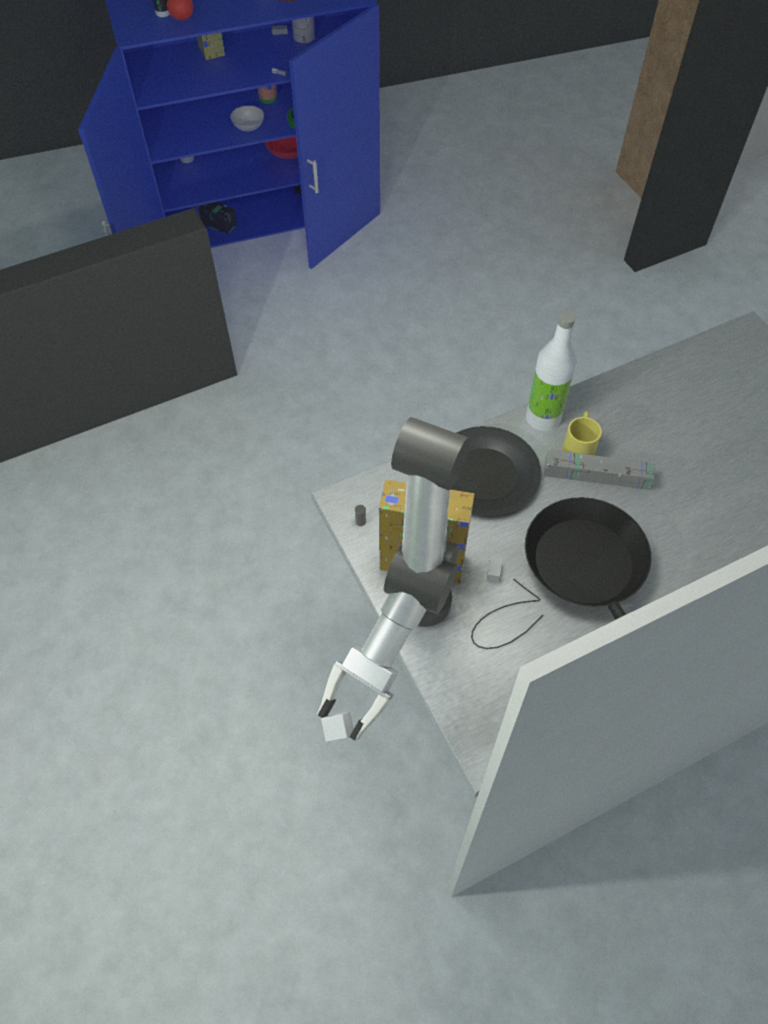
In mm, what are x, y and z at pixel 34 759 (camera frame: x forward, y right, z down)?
(2350, -917, 650)

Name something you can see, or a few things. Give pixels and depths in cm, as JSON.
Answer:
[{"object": "mug", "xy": [583, 434], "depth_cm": 187.5}]

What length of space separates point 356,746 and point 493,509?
0.900m

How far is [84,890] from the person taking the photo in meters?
2.179

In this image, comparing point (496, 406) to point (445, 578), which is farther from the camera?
point (496, 406)

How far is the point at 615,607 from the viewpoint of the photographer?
163.8cm

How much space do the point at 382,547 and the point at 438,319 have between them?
171.8 cm

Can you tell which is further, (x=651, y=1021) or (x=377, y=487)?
(x=651, y=1021)

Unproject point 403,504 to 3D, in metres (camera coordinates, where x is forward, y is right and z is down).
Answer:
(1.546, 0.034, -0.013)

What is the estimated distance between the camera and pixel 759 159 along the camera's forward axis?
144.05 inches

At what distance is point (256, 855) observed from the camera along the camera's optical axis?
7.290 feet

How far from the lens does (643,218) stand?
10.294ft

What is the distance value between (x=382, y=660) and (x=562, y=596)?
1.674 feet

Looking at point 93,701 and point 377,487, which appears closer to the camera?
point 377,487

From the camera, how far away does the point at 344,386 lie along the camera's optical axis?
9.920ft

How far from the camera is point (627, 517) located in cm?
174.5

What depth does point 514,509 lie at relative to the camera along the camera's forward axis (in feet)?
5.851

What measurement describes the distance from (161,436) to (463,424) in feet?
3.233
